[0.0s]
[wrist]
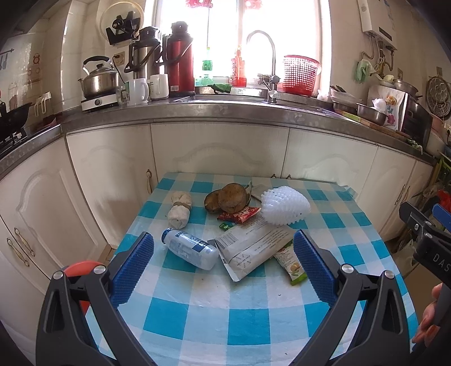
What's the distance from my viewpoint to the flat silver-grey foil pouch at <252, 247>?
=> ~267 mm.
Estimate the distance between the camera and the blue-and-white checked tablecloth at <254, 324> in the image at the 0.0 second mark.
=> ~172 mm.
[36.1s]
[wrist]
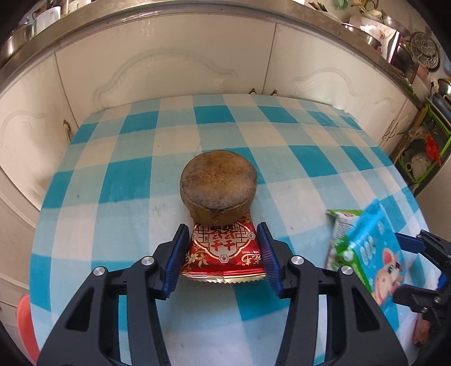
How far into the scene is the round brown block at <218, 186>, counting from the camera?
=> ~113 mm.
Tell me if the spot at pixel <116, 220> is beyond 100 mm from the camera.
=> Yes.
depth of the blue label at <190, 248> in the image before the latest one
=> ~243 mm.
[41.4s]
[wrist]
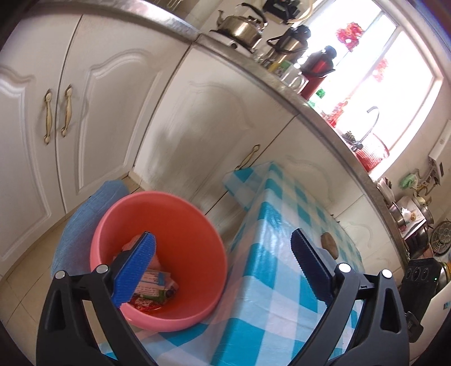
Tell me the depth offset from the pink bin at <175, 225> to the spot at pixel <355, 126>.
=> ~477 mm.
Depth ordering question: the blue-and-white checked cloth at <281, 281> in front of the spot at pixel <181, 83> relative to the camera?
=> Yes.
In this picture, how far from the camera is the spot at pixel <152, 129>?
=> ~638 mm.
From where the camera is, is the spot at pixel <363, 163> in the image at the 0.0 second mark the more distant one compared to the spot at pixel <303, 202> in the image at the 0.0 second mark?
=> Yes.
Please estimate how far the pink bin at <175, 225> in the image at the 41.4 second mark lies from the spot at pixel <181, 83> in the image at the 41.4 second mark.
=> ~475 mm.
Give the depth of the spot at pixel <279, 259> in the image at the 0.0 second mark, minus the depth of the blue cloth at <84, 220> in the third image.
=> 59 mm.
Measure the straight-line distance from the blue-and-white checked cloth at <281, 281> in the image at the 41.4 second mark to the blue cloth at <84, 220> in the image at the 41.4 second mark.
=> ~301 mm.
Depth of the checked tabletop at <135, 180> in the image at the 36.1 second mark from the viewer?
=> ~158 mm.
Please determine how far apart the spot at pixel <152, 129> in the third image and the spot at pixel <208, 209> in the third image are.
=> ~411 mm.
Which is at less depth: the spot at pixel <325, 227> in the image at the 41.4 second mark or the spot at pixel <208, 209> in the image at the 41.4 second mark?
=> The spot at pixel <325, 227> in the image at the 41.4 second mark.
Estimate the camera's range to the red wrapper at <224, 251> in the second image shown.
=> ~100 mm.
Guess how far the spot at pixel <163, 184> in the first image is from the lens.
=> ~466 mm.
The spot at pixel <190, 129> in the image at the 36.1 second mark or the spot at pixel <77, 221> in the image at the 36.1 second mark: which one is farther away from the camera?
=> The spot at pixel <190, 129> in the image at the 36.1 second mark.
